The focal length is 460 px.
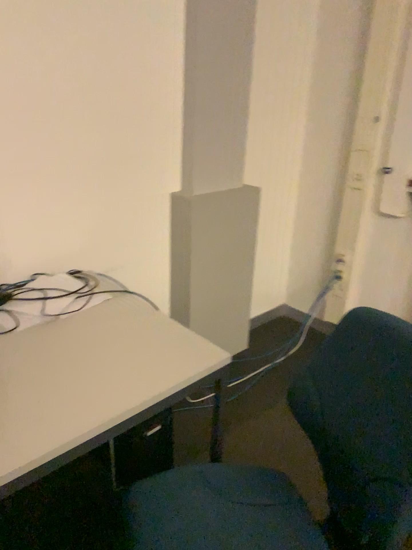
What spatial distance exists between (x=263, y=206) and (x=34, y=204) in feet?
4.75

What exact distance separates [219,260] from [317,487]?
112 cm

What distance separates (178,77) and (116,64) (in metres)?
0.32

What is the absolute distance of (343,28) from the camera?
2.35m

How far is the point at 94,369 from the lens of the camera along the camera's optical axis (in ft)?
3.99

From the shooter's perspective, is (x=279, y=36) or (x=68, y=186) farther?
(x=279, y=36)

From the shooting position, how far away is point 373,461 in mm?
892

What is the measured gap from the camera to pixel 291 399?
112cm

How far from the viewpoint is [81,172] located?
1814 millimetres

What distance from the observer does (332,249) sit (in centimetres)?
263

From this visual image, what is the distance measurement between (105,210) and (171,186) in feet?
1.21

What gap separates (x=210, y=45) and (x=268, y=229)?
120cm

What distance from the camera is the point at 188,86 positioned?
1.96 meters

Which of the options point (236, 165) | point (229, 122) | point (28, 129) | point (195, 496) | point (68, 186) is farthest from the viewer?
point (236, 165)

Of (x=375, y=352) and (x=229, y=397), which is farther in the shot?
(x=229, y=397)

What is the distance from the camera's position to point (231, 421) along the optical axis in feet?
6.95

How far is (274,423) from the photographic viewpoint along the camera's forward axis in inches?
81.9

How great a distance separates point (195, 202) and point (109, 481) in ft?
3.99

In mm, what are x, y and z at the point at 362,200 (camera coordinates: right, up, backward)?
(847, 372, -2453)

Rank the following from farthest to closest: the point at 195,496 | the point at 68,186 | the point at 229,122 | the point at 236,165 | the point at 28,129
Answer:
the point at 236,165, the point at 229,122, the point at 68,186, the point at 28,129, the point at 195,496

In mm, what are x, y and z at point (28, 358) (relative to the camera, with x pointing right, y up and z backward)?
(-488, -247, -1256)

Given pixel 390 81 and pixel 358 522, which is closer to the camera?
pixel 358 522

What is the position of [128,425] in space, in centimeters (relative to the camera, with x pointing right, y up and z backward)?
(-18, -38, -110)
